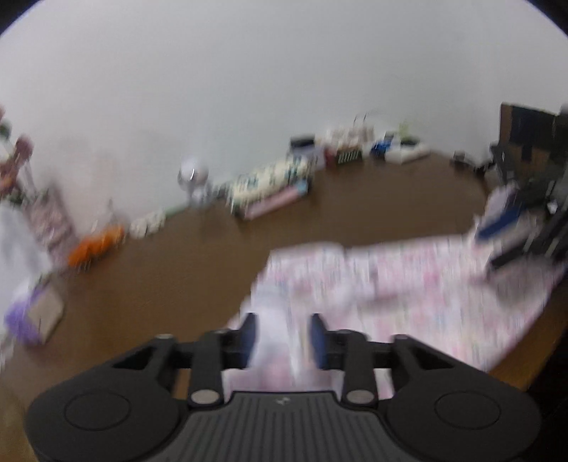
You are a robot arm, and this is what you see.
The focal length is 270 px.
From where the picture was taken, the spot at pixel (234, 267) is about 390 mm away.
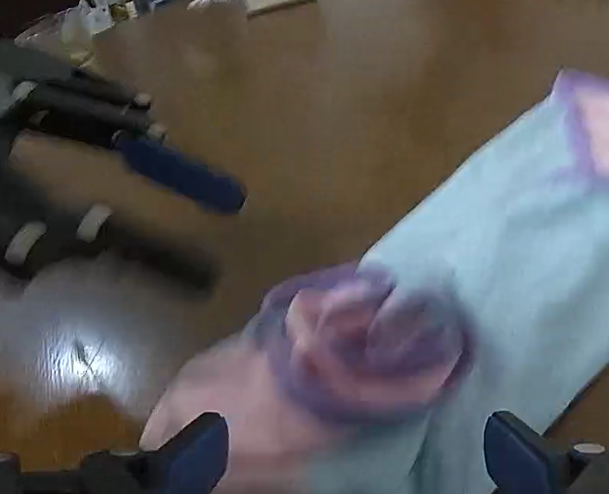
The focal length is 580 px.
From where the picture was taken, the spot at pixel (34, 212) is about 182 mm away.
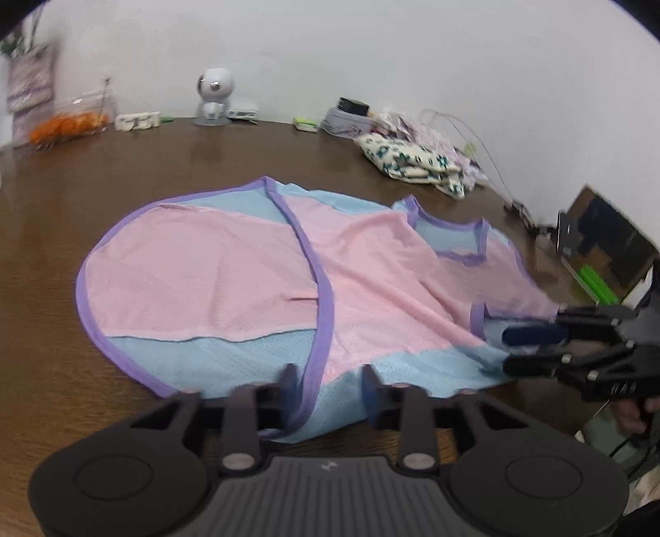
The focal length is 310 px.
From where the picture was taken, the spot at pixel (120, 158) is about 357 mm away.
